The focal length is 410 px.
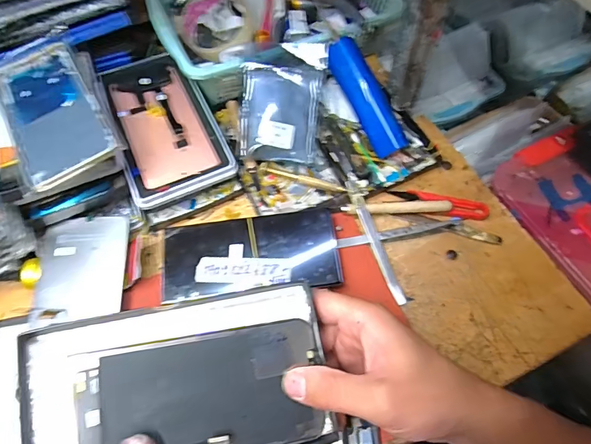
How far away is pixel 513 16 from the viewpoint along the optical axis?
64.9 centimetres

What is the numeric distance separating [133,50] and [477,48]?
0.499 metres

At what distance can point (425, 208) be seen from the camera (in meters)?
0.407

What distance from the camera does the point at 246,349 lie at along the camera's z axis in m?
0.264

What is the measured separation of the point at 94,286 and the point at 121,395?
146 millimetres

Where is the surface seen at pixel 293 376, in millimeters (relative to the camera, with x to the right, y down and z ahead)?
(-1, 98, 258)

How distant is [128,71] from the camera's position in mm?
453

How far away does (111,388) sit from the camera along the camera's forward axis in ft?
0.805

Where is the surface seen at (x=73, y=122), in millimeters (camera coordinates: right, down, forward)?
(-194, -87, 356)

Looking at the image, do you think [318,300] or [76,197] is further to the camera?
[76,197]

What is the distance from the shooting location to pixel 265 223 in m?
0.387

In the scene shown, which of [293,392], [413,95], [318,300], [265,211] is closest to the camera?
[293,392]

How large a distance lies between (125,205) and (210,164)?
0.317ft

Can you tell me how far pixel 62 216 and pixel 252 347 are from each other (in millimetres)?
241

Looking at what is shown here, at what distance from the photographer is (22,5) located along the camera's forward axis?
384 millimetres

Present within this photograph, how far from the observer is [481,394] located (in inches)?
10.16

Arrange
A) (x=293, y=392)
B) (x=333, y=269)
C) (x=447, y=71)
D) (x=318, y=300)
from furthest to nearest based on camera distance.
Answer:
(x=447, y=71)
(x=333, y=269)
(x=318, y=300)
(x=293, y=392)

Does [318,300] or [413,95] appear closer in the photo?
[318,300]

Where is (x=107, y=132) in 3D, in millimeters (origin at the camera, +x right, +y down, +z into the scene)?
(-160, -76, 345)

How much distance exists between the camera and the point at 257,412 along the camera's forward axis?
257 millimetres

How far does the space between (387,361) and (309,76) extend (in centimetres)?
29.9

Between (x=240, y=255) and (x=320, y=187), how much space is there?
112 mm

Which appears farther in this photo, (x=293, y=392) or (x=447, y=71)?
(x=447, y=71)
